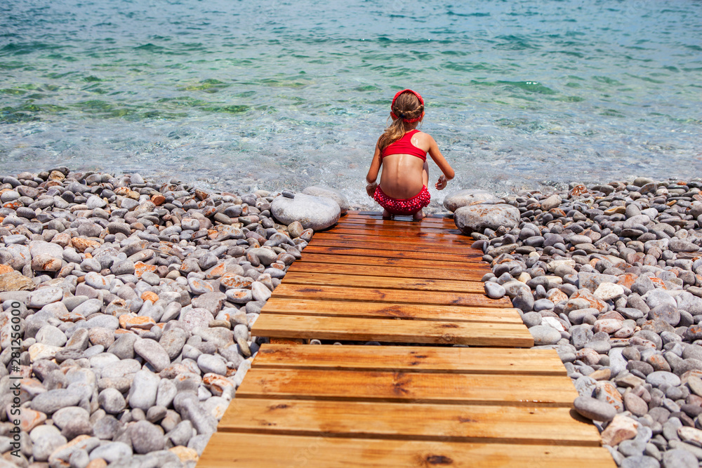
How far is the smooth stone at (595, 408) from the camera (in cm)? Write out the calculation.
Opposite edges: (573, 402), (614, 416)
Real span ~ 19.7 cm
Apparent span = sqrt((614 - 573)**2 + (416 - 402)**2) = 43 px
Focal length ~ 450 px
Depth = focal length * real span / apparent span = 450 * 19.7 / 43 = 206.2 cm
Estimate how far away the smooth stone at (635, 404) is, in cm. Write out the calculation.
Opposite edges: (623, 396), (647, 412)
Real span ~ 14.5 cm
Apparent span = sqrt((647 - 623)**2 + (412 - 396)**2) = 29 px
Depth = focal length * real span / apparent span = 450 * 14.5 / 29 = 225.0 cm
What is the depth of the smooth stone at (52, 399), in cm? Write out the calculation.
Opposite edges: (31, 408), (77, 393)
Real span ~ 22.7 cm
Apparent span = sqrt((77 - 31)**2 + (408 - 393)**2) = 48 px
Depth = focal length * real span / apparent span = 450 * 22.7 / 48 = 212.8 cm
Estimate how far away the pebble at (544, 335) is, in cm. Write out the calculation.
Opposite edges: (532, 335), (560, 333)
Real span ~ 17.5 cm
Apparent span = sqrt((560 - 532)**2 + (335 - 333)**2) = 28 px
Depth = focal length * real span / apparent span = 450 * 17.5 / 28 = 281.2 cm
